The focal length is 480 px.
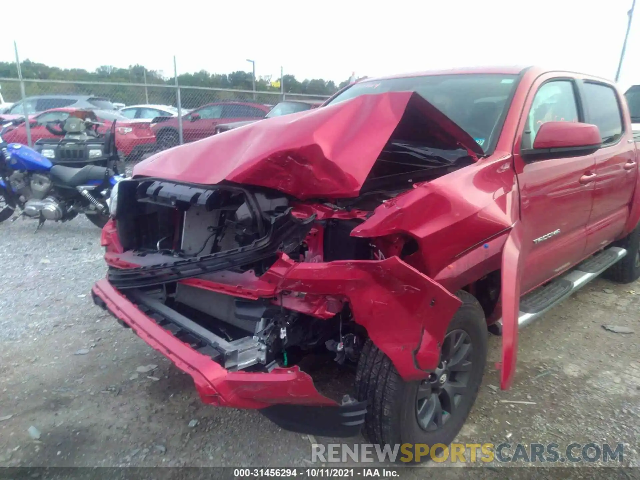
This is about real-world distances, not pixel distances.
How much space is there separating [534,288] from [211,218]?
6.99 feet

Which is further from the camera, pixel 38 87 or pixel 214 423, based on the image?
pixel 38 87

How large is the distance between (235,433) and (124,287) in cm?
99

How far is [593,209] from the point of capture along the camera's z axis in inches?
137

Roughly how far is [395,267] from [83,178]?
5.44m

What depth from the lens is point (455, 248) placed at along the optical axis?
218cm

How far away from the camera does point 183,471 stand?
2361 millimetres

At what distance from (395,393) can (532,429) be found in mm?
1131

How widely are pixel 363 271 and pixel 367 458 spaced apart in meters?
1.17

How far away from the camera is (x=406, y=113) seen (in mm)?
2326

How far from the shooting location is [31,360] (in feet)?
10.8

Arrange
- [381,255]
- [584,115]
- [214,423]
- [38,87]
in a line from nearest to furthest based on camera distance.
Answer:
[381,255], [214,423], [584,115], [38,87]

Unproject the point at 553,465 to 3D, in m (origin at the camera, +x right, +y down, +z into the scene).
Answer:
(1.20, 1.16, 2.47)

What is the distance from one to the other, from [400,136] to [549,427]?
1.85m

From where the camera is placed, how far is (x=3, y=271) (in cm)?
494

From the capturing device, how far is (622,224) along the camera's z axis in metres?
4.21

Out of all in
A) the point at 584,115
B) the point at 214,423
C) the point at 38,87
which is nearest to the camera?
the point at 214,423

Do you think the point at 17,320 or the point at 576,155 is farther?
the point at 17,320

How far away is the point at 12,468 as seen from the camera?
2355 millimetres

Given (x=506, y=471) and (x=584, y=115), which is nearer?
(x=506, y=471)

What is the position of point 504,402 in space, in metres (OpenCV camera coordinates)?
(1.14, 1.00, 2.97)

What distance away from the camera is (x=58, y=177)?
6.14 m

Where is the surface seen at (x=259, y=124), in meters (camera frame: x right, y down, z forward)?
(-0.31, -0.60, 2.49)
